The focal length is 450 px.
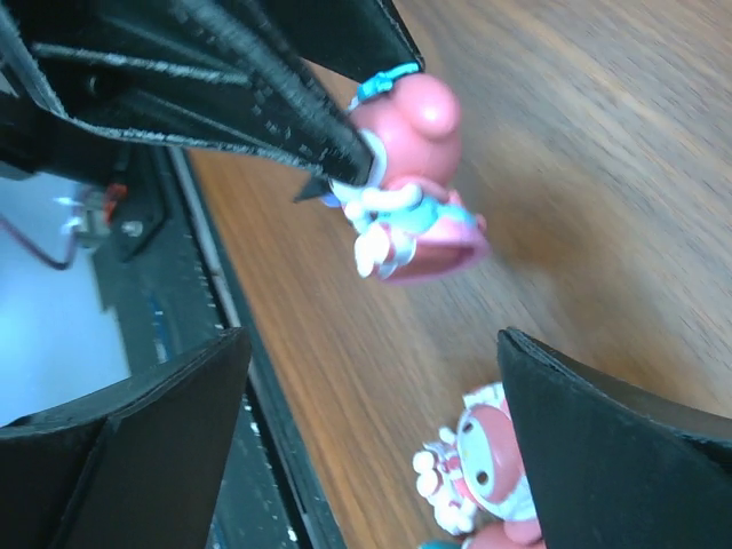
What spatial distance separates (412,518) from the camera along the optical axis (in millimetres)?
221

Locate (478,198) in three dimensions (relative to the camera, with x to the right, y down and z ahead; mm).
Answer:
(51, -41, 222)

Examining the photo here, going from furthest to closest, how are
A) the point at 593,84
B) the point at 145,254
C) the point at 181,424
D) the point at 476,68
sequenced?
the point at 145,254, the point at 476,68, the point at 593,84, the point at 181,424

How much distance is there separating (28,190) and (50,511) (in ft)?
2.013

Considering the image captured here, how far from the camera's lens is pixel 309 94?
0.323 ft

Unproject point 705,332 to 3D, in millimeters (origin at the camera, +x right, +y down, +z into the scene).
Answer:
(123, 19, 166)

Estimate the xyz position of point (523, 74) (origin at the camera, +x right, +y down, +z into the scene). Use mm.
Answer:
(72, -100, 216)

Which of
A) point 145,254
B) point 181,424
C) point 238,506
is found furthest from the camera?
point 145,254

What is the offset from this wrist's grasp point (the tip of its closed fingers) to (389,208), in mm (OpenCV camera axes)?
(5, -37, -32)

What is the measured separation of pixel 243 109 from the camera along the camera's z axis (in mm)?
108

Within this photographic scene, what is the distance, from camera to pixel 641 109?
0.186 metres

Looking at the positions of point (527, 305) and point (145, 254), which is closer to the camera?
point (527, 305)

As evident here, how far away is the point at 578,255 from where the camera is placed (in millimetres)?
193

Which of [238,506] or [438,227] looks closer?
[438,227]

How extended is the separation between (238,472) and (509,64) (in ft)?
0.929

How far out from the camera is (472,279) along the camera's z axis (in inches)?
8.59

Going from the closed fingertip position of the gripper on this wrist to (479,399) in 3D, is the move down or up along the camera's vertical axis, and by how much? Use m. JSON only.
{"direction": "down", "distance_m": 0.030}

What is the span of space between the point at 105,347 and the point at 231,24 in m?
0.380

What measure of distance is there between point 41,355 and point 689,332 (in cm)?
54.6

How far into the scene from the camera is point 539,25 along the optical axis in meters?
0.215

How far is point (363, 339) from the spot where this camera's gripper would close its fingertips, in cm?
10.1

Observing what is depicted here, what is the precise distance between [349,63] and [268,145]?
0.126 feet

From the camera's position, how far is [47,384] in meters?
0.440

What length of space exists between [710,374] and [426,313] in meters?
0.119

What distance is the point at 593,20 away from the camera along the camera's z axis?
20.2 cm

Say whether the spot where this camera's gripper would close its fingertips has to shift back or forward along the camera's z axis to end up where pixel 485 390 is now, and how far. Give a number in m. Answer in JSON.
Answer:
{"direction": "forward", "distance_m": 0.033}

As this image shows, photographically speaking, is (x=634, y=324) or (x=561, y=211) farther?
(x=561, y=211)
